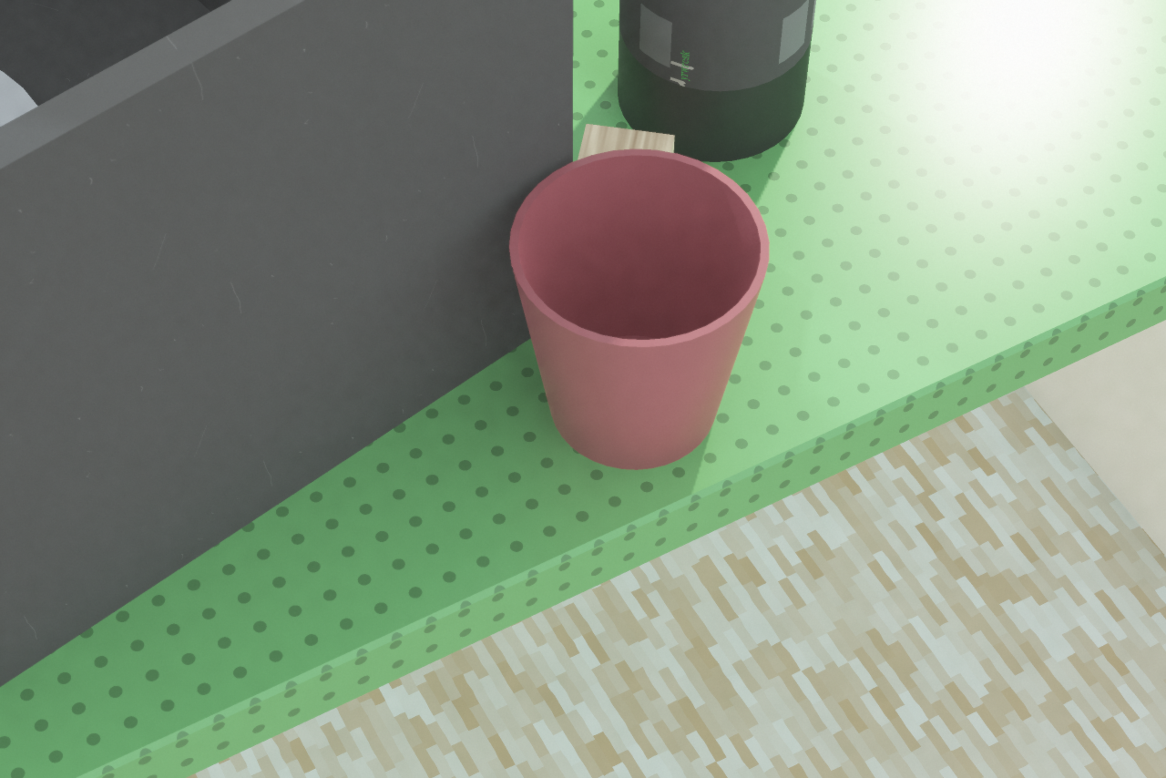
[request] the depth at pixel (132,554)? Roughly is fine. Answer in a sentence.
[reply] It's about 0.77 m away.
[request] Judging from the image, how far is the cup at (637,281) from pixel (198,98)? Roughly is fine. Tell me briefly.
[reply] Somewhere around 0.23 m.
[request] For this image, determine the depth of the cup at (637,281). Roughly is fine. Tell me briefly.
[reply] 0.84 m.
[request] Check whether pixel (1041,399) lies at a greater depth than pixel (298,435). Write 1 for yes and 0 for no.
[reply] 1
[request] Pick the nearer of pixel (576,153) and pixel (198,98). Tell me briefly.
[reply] Pixel (198,98), I think.
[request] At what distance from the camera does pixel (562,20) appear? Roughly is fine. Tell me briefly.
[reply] Roughly 0.74 m from the viewpoint.
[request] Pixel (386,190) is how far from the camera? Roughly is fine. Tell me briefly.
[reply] Looks like 0.74 m.
